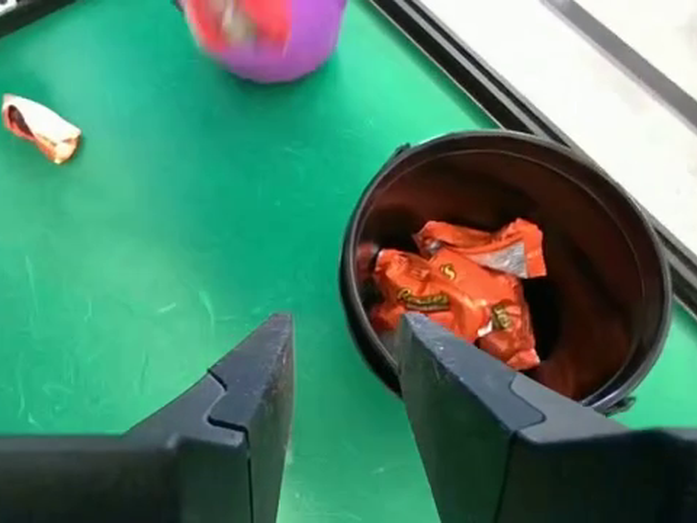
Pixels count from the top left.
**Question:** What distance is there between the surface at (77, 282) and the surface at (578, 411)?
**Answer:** 0.35 m

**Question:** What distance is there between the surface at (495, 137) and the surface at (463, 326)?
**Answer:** 0.10 m

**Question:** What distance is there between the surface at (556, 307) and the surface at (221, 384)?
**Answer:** 0.27 m

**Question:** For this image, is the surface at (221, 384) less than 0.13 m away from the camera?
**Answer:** Yes

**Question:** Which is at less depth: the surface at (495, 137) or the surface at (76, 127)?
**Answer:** The surface at (495, 137)

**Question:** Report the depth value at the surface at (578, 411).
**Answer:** 0.07 m

